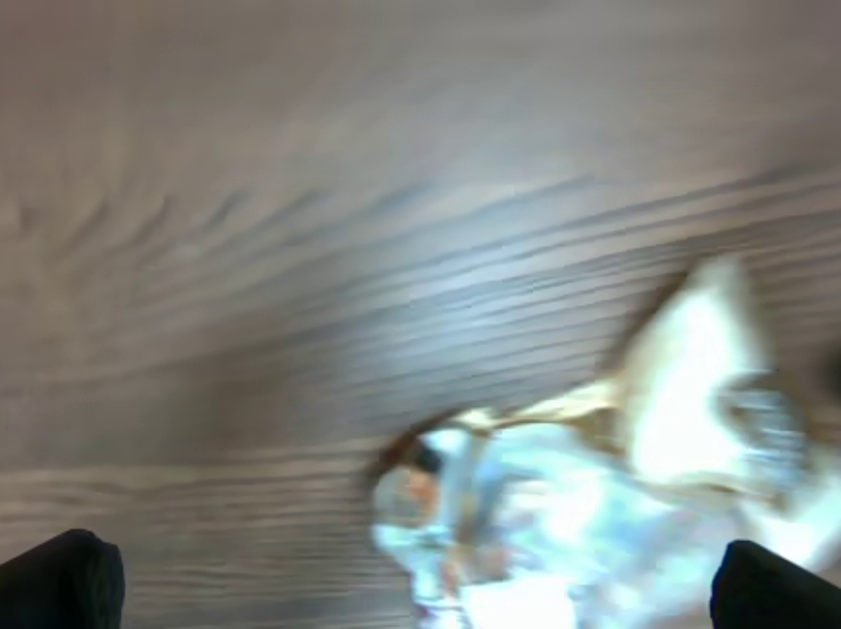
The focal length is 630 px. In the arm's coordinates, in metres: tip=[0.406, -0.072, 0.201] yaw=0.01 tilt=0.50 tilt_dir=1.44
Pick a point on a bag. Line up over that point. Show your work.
Bag: at (622, 503)
Going straight down, the gripper lands at: (379, 432)
Offset right in the picture ~ 0.106 m
Offset up in the picture ~ -0.027 m
Picture right, in the arm's axes = (cos(yaw), sin(yaw)) = (cos(0.01), sin(0.01)) = (1.000, 0.010)
Picture up, in the arm's axes = (-sin(yaw), cos(yaw)) = (-0.010, 1.000)
Move = offset right * picture right + offset up * picture up = 0.106 * (1.000, 0.010) + (-0.027) * (-0.010, 1.000) = (0.106, -0.026) m
Target = tip + move = (0.406, -0.072) + (0.106, -0.026) = (0.512, -0.098) m
Length of the move = sqrt(0.106**2 + (-0.026)**2) = 0.109 m
Lined up already (within 0.02 m)? 0.109 >= 0.02, so no
